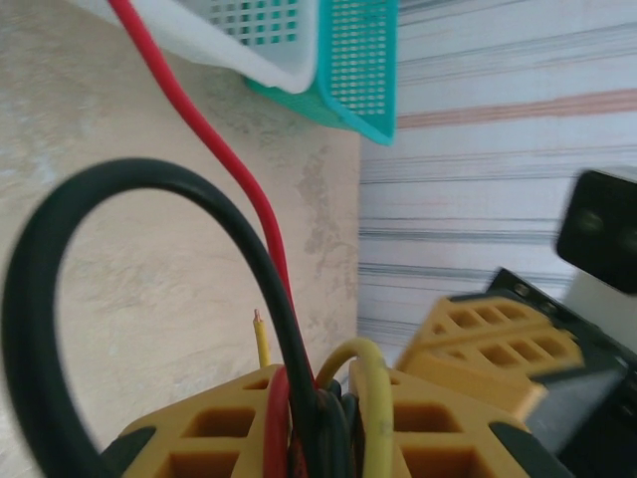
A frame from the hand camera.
relative depth the spot at x=517, y=75 wrt the spot at x=316, y=317: 9 centimeters.
spatial distance the spot at x=316, y=317 to the spot at x=312, y=309: 2 centimeters.
estimated 3D distance, the spot at x=49, y=128 to the spot at x=444, y=14: 74 centimeters.
camera proximity the spot at x=49, y=128 vs the spot at x=267, y=145: The spot at x=49, y=128.
the spot at x=267, y=145 ↔ the spot at x=112, y=388 distance: 30 centimeters.
the spot at x=112, y=388 z-depth: 29 centimeters.
depth reading for the spot at x=312, y=309: 58 centimeters.
